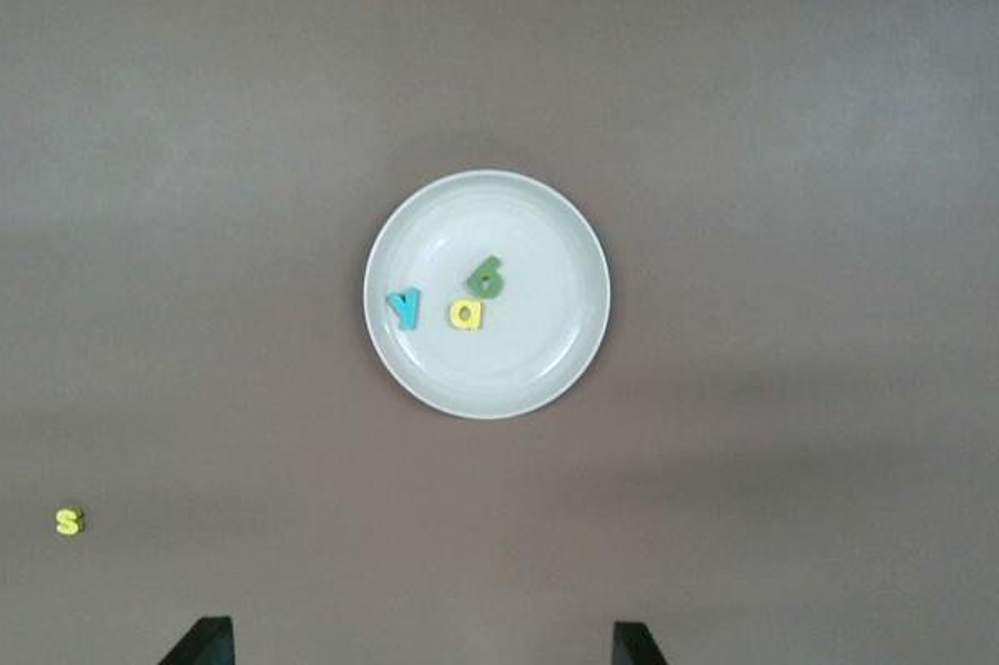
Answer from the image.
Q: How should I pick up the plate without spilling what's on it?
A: Grip it by the rim and keep it level so the pieces don't slide off.
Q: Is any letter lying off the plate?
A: Yes, a letter S is lying on the surface away from the plate.
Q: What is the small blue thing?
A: A toy letter Y
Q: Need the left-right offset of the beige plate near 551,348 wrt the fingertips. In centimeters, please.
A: Something like 8.2 cm to the right.
